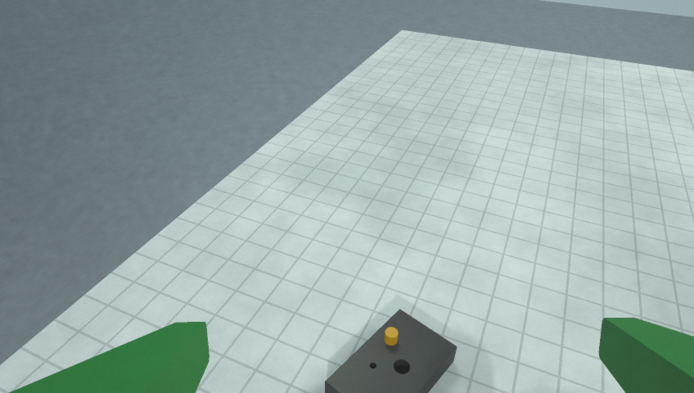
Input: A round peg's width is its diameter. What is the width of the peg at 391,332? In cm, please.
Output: 0.9 centimeters
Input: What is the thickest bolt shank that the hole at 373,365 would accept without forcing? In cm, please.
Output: 0.4 centimeters
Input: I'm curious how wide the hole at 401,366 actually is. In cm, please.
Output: 1.1 centimeters
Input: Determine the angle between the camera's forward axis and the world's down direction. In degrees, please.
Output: 54 deg
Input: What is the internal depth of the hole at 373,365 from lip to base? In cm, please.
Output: 0.6 centimeters
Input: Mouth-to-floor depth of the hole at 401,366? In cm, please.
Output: 1.0 centimeters
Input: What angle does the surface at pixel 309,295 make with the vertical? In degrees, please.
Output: 90 deg
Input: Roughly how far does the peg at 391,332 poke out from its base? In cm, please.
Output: 0.8 centimeters
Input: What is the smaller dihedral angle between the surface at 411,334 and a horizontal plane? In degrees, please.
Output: 0 deg
